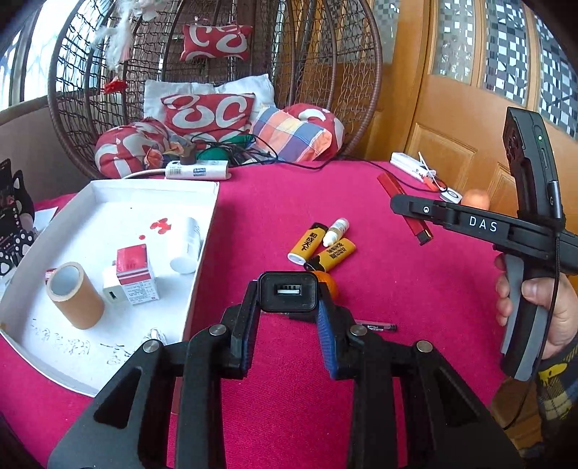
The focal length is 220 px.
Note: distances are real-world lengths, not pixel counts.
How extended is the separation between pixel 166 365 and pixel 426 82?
0.88 meters

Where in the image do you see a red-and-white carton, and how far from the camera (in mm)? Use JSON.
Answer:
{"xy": [134, 274], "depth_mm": 160}

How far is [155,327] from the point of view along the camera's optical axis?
0.551 ft

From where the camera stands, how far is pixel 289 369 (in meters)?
0.16

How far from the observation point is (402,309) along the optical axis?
22.2 cm

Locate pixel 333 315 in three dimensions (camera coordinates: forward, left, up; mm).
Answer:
(89, -20, -33)

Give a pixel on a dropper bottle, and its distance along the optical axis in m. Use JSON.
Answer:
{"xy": [336, 231], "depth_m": 0.296}

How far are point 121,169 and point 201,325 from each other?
1.307ft

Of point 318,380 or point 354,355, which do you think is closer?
point 354,355

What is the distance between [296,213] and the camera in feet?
1.16

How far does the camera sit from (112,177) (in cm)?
36.4

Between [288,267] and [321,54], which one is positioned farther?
[321,54]

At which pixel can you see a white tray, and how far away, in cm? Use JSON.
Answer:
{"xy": [108, 224], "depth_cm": 25.9}

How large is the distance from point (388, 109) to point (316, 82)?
318mm

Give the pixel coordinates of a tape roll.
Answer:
[74,299]

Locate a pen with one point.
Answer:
(378, 327)

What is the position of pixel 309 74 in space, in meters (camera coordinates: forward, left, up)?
(0.767, -0.099, 0.695)

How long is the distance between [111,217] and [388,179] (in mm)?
384

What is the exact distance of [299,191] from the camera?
1.359 ft

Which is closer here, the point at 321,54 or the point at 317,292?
the point at 317,292

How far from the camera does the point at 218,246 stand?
26.9cm

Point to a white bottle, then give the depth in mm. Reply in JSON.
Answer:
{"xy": [186, 245], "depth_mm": 216}

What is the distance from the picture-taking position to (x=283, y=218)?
1.107 feet
